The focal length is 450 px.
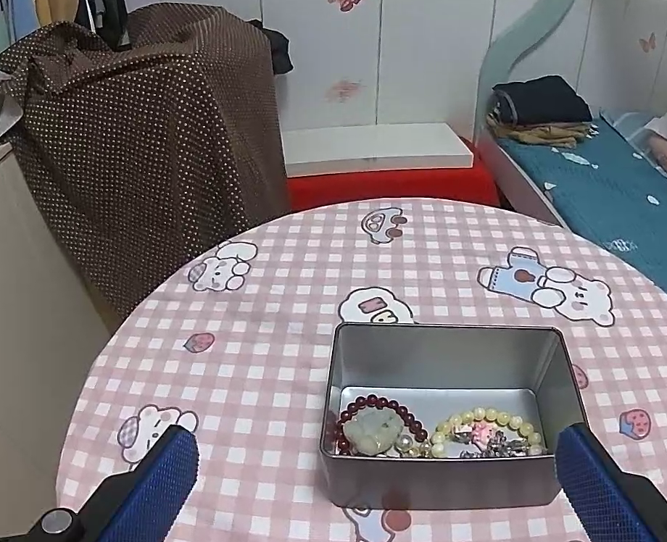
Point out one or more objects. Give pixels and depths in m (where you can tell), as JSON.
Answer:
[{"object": "cream bead bracelet", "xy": [487, 423]}, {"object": "silver metal tin", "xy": [442, 482], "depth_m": 0.215}, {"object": "pink checked cloth", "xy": [270, 368], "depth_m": 0.342}, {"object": "red bench", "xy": [393, 188]}, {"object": "pale green stone pendant", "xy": [370, 431], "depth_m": 0.273}]

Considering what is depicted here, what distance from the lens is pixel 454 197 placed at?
4.610 feet

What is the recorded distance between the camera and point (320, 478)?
267mm

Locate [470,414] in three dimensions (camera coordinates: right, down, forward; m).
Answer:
(0.093, 0.098, 0.285)

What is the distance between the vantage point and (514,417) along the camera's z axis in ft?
0.921

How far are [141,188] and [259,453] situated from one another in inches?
29.26

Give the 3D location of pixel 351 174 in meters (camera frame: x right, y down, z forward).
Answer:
(0.052, -0.297, 1.368)

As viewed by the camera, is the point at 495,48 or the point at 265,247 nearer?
the point at 265,247

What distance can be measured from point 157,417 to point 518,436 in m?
0.263

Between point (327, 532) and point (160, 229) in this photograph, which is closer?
point (327, 532)

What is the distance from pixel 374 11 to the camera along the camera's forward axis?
1356 mm

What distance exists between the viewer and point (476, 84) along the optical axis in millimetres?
1527

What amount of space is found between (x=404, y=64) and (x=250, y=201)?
2.933ft

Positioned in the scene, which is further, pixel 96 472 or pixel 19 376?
pixel 19 376

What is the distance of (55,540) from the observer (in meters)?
0.059

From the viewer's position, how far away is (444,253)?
0.443 meters

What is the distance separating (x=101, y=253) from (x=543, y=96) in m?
1.423

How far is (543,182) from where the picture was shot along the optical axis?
117.7 cm
